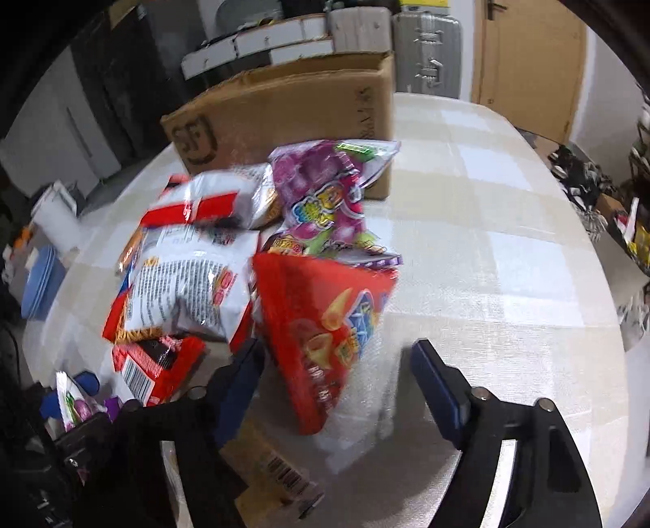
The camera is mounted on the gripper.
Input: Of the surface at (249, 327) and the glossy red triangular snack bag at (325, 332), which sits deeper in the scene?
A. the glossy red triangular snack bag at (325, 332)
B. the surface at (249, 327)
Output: B
